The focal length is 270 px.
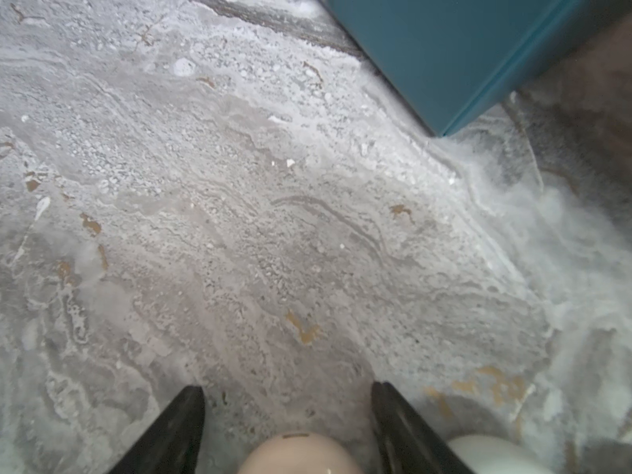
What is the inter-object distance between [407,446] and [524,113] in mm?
141

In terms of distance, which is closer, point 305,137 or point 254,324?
point 254,324

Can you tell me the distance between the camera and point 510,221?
0.121 meters

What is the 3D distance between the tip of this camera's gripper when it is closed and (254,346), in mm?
19

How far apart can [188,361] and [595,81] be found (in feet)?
0.705

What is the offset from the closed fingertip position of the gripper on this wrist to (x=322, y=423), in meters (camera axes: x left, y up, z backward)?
(-0.013, -0.010, -0.001)

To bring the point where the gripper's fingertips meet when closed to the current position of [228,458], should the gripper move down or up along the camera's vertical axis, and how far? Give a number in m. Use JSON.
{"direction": "down", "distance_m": 0.020}

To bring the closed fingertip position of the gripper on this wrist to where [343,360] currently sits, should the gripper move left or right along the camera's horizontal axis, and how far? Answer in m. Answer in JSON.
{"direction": "right", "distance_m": 0.020}

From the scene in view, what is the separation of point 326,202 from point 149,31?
0.121m

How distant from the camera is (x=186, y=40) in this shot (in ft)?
0.416

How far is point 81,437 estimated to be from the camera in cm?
8.4

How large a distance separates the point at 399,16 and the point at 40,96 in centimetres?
16.0

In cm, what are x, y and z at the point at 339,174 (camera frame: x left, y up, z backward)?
(-0.9, 2.5, -11.8)

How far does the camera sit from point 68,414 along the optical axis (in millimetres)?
85

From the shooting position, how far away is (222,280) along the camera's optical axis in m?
0.102

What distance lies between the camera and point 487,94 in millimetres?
97

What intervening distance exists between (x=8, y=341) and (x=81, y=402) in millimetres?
37

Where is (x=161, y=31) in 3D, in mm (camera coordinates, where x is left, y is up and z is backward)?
(78, 96, -127)

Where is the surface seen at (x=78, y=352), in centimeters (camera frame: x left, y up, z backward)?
(9.0, -4.1, -9.0)

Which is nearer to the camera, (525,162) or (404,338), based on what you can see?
(404,338)

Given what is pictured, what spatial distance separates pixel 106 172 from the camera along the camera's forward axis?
107 millimetres

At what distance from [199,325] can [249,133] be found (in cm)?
8.0

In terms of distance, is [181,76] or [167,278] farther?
[181,76]

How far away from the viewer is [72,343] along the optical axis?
0.297 feet

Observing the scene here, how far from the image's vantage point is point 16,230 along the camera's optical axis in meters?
0.098
